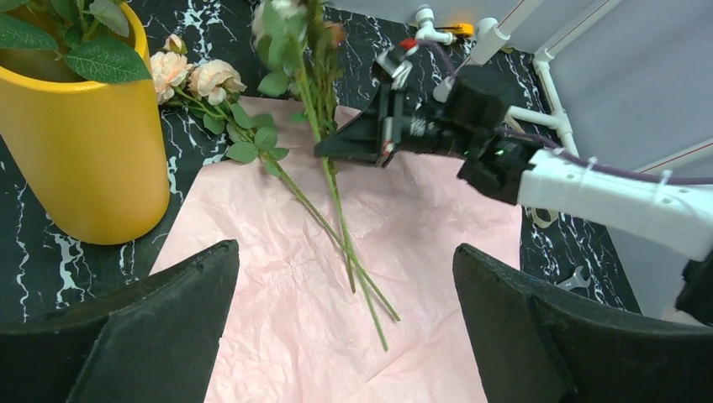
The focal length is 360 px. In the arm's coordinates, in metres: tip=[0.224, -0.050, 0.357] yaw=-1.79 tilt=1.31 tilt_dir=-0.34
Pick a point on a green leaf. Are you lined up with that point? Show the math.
Green leaf: at (105, 60)
Where the gripper would land if it went straight down: (224, 322)
Gap right in the image ≈ -0.120 m
Gap up in the image ≈ 0.115 m
Image right, in the arm's axes = (cos(yaw), sin(yaw)) = (cos(-1.79), sin(-1.79)) = (-0.217, -0.976)
Image up, in the arm's axes = (-sin(yaw), cos(yaw)) = (0.976, -0.217)
Move = gap right × image right + gap up × image up = -0.120 × (-0.217, -0.976) + 0.115 × (0.976, -0.217) = (0.138, 0.092) m
New position = tip + move = (0.224, -0.050) + (0.138, 0.092) = (0.362, 0.042) m
Length of the move = √(0.138² + 0.092²) = 0.166 m
Lined up (within 0.02 m)? 0.166 ≥ 0.02, so no
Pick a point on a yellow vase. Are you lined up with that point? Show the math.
Yellow vase: at (80, 128)
Where the gripper would land if it went straight down: (224, 322)
Gap right in the image ≈ -0.130 m
Gap up in the image ≈ 0.089 m
Image right, in the arm's axes = (cos(yaw), sin(yaw)) = (cos(-1.79), sin(-1.79)) = (-0.217, -0.976)
Image up, in the arm's axes = (-sin(yaw), cos(yaw)) = (0.976, -0.217)
Move = gap right × image right + gap up × image up = -0.130 × (-0.217, -0.976) + 0.089 × (0.976, -0.217) = (0.115, 0.108) m
New position = tip + move = (0.224, -0.050) + (0.115, 0.108) = (0.339, 0.058) m
Length of the move = √(0.115² + 0.108²) = 0.158 m
Lined up (within 0.02 m)? 0.158 ≥ 0.02, so no
